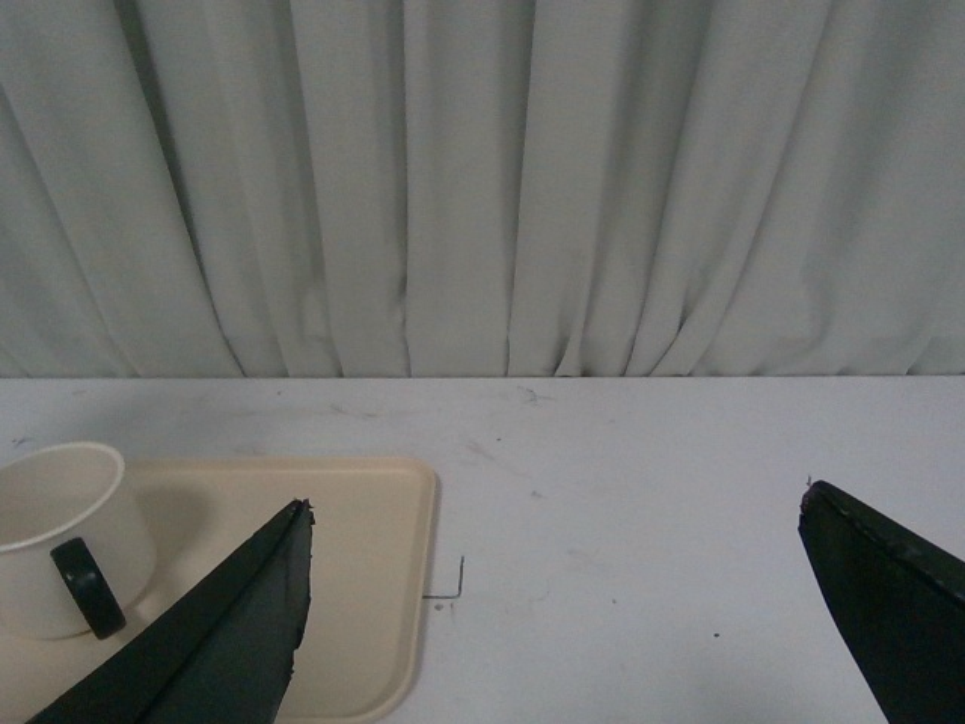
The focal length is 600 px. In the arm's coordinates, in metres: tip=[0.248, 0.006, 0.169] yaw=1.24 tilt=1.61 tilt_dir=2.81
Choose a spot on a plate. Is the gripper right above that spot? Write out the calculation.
Plate: pixel (355, 573)
Where the gripper would land: below the picture
Error right in the picture ~ -0.102 m
Error up in the picture ~ 0.223 m
Picture right, in the arm's axes = (cos(yaw), sin(yaw)) = (cos(1.24), sin(1.24)) = (0.325, 0.946)
Picture up, in the arm's axes = (-sin(yaw), cos(yaw)) = (-0.946, 0.325)
Move = error right * picture right + error up * picture up = -0.102 * (0.325, 0.946) + 0.223 * (-0.946, 0.325) = (-0.244, -0.024) m
New position = tip + move = (0.248, 0.006) + (-0.244, -0.024) = (0.004, -0.018) m
Length of the move = sqrt((-0.244)**2 + (-0.024)**2) = 0.245 m
Lined up (within 0.02 m)? 0.245 >= 0.02, so no
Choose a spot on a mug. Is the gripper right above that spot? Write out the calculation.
Mug: pixel (61, 536)
Where the gripper would land: below the picture
Error right in the picture ~ -0.239 m
Error up in the picture ~ 0.164 m
Picture right, in the arm's axes = (cos(yaw), sin(yaw)) = (cos(1.24), sin(1.24)) = (0.325, 0.946)
Picture up, in the arm's axes = (-sin(yaw), cos(yaw)) = (-0.946, 0.325)
Move = error right * picture right + error up * picture up = -0.239 * (0.325, 0.946) + 0.164 * (-0.946, 0.325) = (-0.233, -0.173) m
New position = tip + move = (0.248, 0.006) + (-0.233, -0.173) = (0.015, -0.167) m
Length of the move = sqrt((-0.233)**2 + (-0.173)**2) = 0.290 m
Lined up (within 0.02 m)? 0.290 >= 0.02, so no
